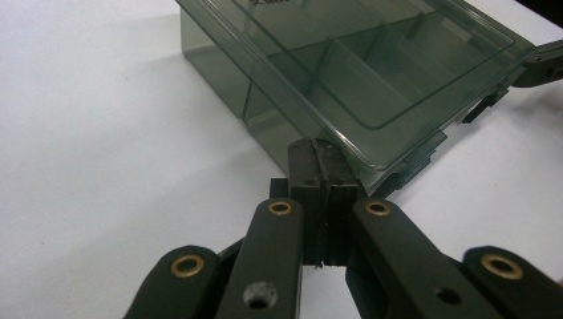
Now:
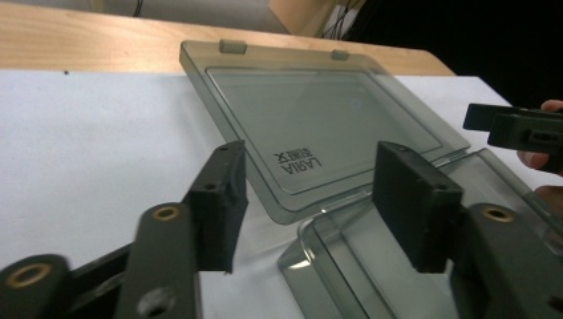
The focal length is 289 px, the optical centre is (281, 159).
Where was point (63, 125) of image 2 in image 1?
out of view
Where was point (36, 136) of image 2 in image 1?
out of view
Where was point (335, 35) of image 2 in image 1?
out of view
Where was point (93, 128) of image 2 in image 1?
out of view
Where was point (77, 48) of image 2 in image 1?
out of view
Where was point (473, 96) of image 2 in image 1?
out of view
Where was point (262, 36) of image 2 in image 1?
out of view
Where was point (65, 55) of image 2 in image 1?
out of view
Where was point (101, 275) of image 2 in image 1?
on the gripper
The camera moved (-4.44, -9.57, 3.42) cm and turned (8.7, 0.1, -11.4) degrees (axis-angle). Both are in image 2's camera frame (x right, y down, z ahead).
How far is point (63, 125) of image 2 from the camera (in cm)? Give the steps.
Match in image 1: out of view, so can't triangulate
Depth ~ 14.3 cm
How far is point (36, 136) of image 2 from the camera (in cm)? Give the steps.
Match in image 1: out of view, so can't triangulate
Depth ~ 13.4 cm
